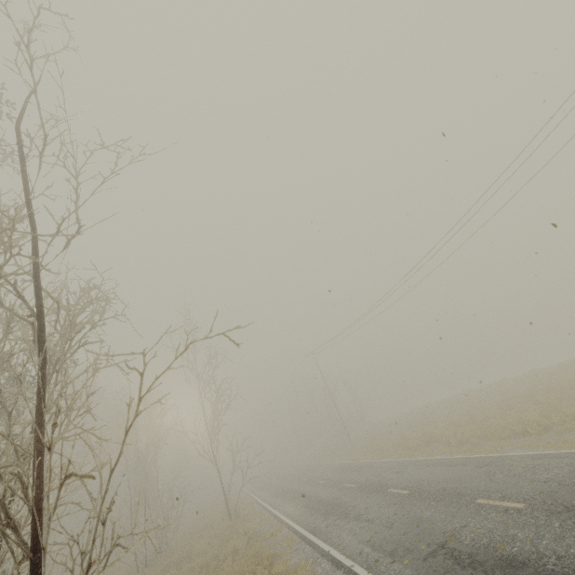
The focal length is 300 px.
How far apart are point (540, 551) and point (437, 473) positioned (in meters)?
7.26

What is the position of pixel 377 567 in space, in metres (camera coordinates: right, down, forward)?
(2.23, 6.98, 7.51)

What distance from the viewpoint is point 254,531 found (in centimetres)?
1507

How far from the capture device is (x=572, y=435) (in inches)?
427

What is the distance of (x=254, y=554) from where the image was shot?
1125 centimetres

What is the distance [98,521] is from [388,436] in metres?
29.7

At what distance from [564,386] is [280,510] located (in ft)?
56.9

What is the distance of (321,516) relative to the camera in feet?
43.1

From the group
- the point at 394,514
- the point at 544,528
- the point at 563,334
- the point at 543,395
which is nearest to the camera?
the point at 544,528

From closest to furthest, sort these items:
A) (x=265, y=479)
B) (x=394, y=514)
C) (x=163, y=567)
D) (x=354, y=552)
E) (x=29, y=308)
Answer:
(x=29, y=308) → (x=354, y=552) → (x=394, y=514) → (x=163, y=567) → (x=265, y=479)

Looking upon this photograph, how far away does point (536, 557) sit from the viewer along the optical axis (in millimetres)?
5443

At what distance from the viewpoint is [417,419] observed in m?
28.9

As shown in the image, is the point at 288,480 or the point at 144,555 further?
the point at 288,480

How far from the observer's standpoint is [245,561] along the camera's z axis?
451 inches

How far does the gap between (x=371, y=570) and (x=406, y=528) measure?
1.81 m

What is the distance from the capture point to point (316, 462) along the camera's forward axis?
33.2m

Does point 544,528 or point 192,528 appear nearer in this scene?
point 544,528

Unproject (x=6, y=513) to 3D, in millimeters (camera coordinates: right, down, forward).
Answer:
(-2737, 2202, 2894)

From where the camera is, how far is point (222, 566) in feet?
40.5
